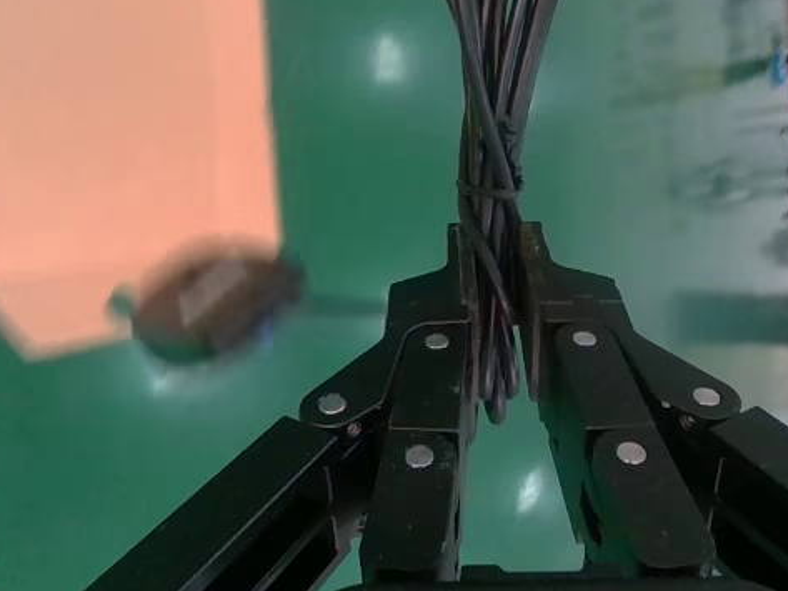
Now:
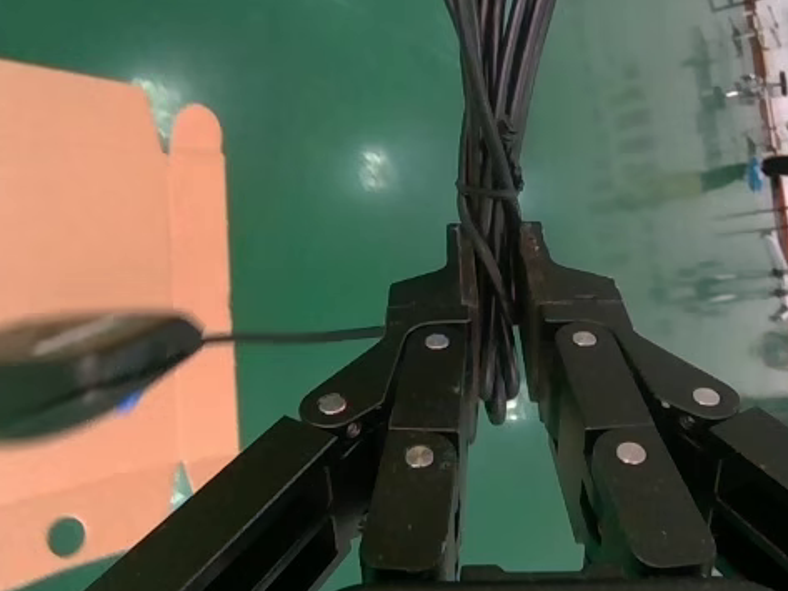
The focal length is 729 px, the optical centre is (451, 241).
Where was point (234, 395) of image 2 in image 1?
[272, 200]
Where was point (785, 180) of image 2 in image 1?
out of view
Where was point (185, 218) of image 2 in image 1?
[222, 20]
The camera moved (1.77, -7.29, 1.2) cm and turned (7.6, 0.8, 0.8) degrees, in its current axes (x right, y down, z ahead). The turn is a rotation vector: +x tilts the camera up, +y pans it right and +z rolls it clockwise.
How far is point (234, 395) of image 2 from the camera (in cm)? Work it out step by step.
Match in image 1: (272, 200)
Lens distortion: small
With the camera's turn undone = (272, 200) rotated by (-7.6, -0.8, -0.8) degrees = (261, 299)
Shift in y = 299 − 395 = -96 px
Pixels from centre = 299 − 241 = 58 px
Depth = (focal length × move down − pixels from centre × move ahead) ÷ shift = (729 × (-7.29) − 58 × 1.2) ÷ (-96) = (-5314.41 − 69.6) ÷ (-96) = -5384.01 ÷ (-96) = 56.1 cm
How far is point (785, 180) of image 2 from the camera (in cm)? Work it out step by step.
Match in image 1: out of view, so can't triangulate
Depth ≈ 565.0 cm
